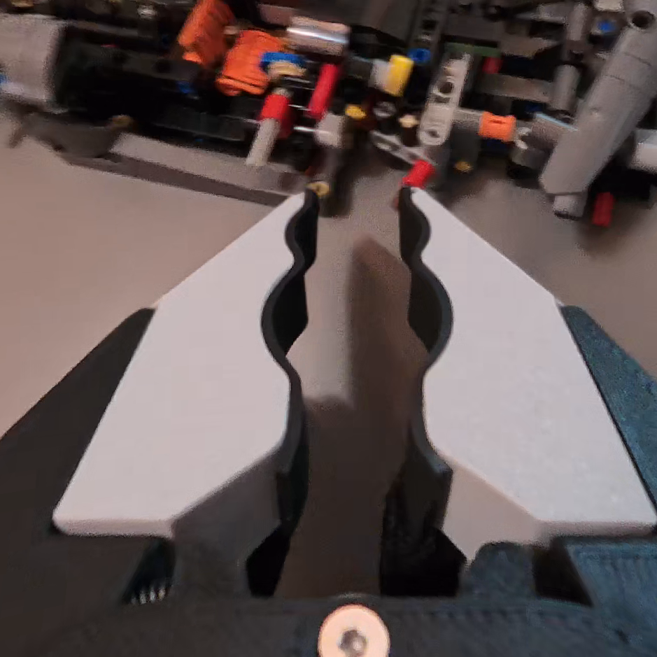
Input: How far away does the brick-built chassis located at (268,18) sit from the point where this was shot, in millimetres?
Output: around 164 millimetres
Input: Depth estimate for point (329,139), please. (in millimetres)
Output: around 159 millimetres
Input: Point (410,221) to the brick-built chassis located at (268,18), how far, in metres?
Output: around 0.089 metres
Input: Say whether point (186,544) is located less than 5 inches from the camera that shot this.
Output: yep
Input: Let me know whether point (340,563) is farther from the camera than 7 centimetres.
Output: yep
